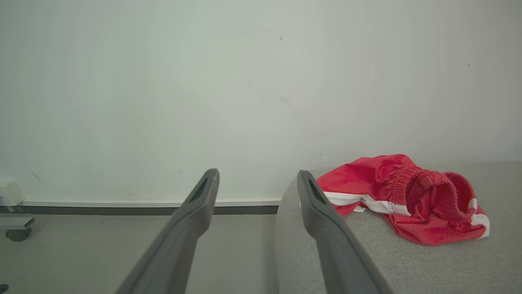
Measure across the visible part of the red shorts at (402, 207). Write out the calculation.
Real size ≈ 8.6 cm
Edge pixels: (394, 230), (417, 166)
Size in pixels = √((417 − 394)² + (230 − 166)²) = 68 px
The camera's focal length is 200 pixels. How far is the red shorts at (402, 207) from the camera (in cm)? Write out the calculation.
Depth = focal length × real size ÷ size in pixels = 200 × 8.6 ÷ 68 = 25.3 cm
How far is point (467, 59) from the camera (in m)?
0.52
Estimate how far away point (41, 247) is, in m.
0.63
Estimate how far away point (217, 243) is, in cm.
66.7
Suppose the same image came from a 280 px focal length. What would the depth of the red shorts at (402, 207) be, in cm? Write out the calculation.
Depth = focal length × real size ÷ size in pixels = 280 × 8.6 ÷ 68 = 35.4 cm
